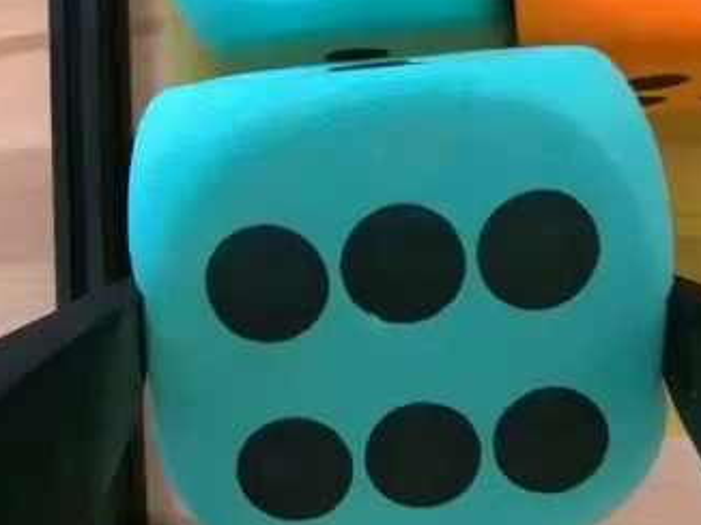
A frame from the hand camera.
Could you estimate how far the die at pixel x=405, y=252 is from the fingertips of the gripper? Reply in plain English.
The straight-line distance between the gripper tips and the die at pixel x=405, y=252 is 1.4 centimeters.
